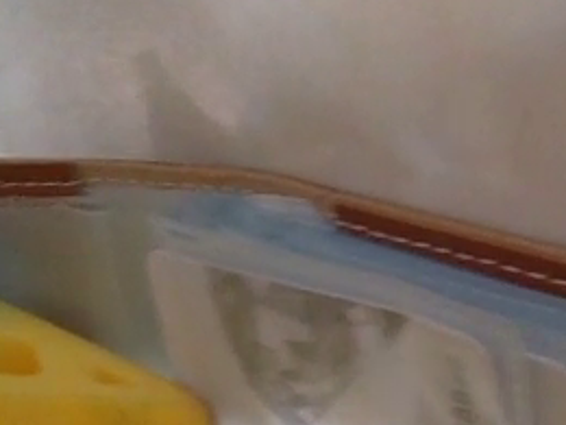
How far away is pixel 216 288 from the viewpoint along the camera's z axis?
11.0cm

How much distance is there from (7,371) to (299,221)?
47mm

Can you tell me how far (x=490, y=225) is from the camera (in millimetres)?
93

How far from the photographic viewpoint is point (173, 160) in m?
0.130

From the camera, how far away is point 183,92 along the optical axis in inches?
4.82

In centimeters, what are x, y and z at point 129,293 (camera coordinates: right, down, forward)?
(-2.2, 1.2, 13.0)

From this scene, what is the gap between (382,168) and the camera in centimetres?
10.2

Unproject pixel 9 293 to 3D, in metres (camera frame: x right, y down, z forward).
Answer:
(-0.040, 0.012, 0.136)

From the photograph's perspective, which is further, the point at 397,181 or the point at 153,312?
the point at 153,312

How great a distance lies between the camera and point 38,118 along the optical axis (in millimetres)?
152

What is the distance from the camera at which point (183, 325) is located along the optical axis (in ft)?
0.386

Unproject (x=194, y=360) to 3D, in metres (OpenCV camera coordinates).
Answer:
(-0.011, 0.020, 0.119)

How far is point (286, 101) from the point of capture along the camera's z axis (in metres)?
0.109

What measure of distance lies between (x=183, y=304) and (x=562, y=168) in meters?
0.054

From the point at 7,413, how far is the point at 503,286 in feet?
0.207

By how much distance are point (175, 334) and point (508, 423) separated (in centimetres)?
5.0

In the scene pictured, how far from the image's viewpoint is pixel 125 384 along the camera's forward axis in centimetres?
12.0

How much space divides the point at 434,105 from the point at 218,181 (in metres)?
0.037

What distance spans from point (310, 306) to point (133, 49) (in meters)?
0.049
